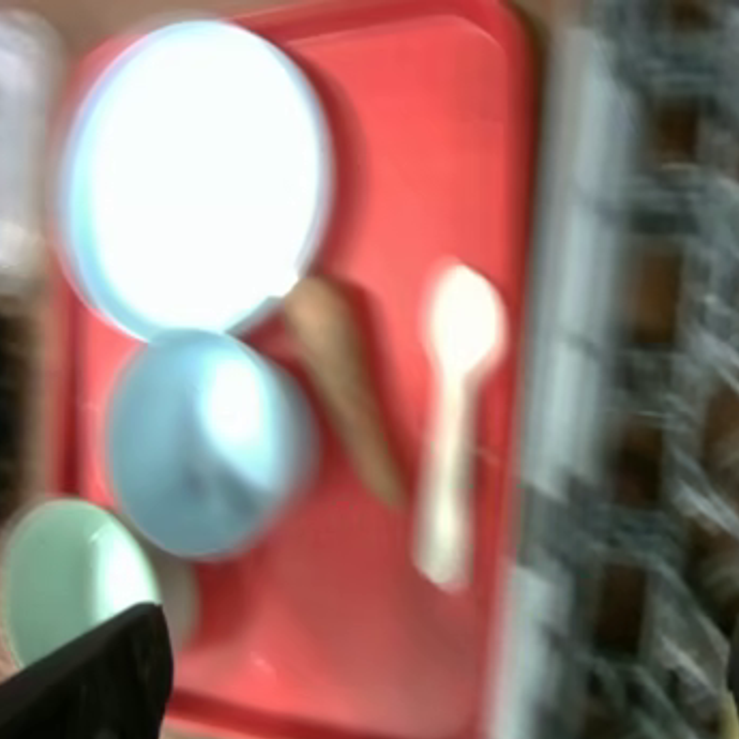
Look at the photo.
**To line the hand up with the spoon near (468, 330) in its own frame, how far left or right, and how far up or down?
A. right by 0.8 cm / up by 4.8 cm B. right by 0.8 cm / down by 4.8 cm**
B

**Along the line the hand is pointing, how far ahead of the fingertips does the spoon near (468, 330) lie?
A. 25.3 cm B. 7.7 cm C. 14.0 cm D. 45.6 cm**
A

